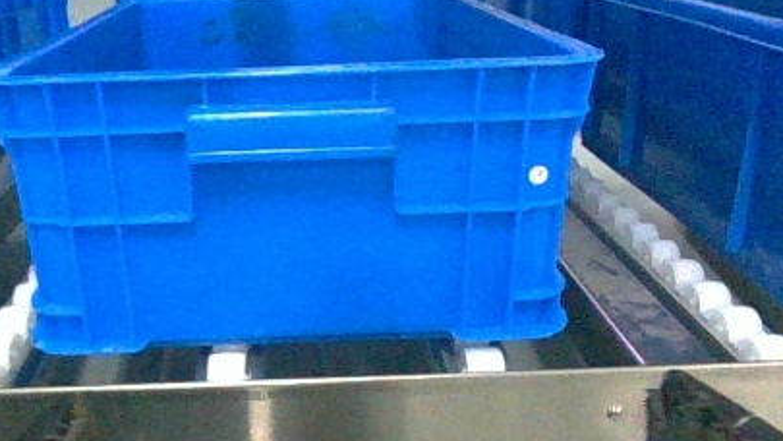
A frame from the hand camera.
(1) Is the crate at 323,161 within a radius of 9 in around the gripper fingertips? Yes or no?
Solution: No
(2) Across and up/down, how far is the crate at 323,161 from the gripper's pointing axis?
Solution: Right 0.3 in; down 3.5 in
